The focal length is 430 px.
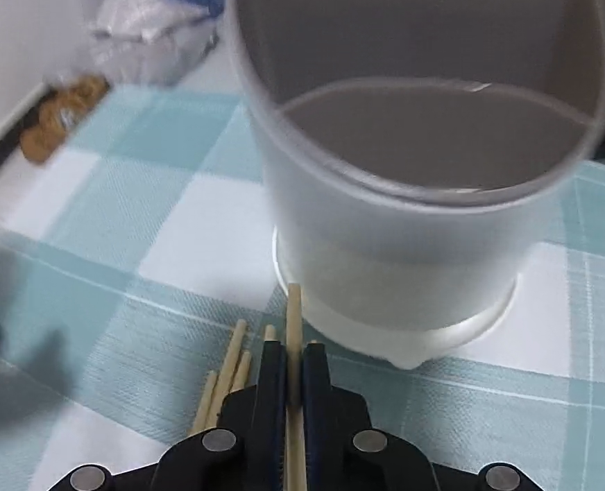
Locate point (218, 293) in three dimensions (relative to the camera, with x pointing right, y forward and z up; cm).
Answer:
(-3.9, 19.6, -2.2)

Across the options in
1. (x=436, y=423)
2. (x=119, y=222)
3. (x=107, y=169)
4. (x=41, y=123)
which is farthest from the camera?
(x=41, y=123)

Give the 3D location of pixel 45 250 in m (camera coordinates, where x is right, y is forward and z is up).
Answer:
(-0.147, 0.215, -0.003)

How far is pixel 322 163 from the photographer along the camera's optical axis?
0.101 m

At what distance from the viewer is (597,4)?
0.090m

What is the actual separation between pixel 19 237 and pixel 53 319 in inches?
2.82

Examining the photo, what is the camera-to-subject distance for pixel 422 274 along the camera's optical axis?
0.131m

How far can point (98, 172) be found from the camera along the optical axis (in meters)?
0.249

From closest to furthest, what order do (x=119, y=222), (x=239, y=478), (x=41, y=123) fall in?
(x=239, y=478) → (x=119, y=222) → (x=41, y=123)

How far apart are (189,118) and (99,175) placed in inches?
2.83

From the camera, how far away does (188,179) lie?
240 mm

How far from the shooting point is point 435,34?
4.96 inches

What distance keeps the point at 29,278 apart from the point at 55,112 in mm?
846

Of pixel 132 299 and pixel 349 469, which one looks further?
pixel 132 299

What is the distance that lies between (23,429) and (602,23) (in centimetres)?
27.1

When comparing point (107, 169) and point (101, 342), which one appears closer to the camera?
point (101, 342)

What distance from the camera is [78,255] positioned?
0.212m

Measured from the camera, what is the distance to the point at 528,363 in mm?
164

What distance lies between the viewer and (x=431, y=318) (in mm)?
158

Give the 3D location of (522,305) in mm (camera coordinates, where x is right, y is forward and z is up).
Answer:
(104, 182, -28)

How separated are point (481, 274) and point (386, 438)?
0.077m

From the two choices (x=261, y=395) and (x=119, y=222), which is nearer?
(x=261, y=395)

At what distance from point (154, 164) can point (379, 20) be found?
0.564 ft
